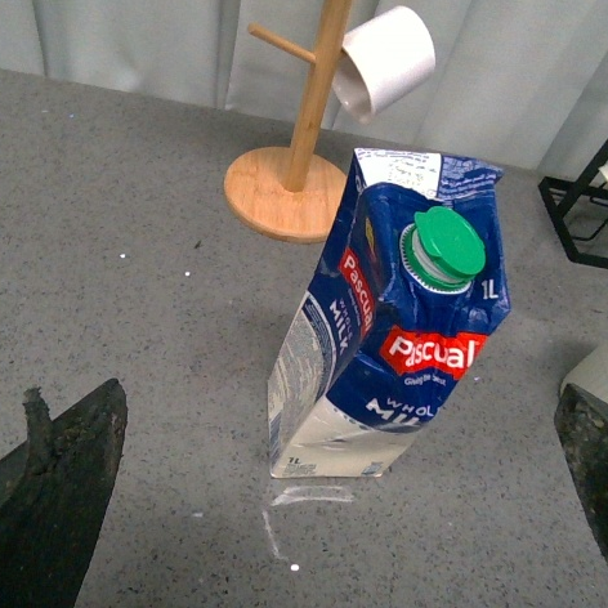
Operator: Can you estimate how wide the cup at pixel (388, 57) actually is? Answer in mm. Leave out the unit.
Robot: 87
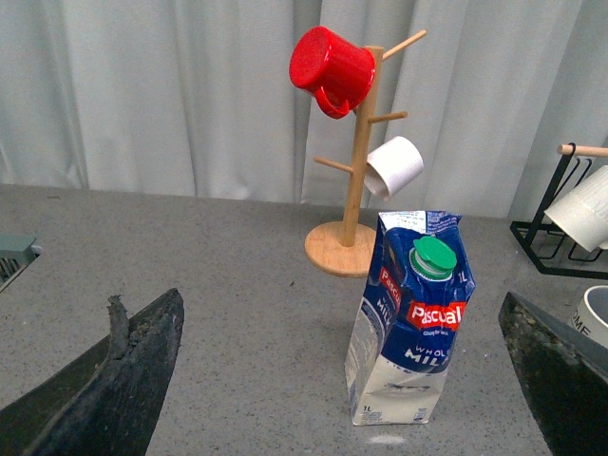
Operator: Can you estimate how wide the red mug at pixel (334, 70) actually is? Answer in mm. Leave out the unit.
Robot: 92
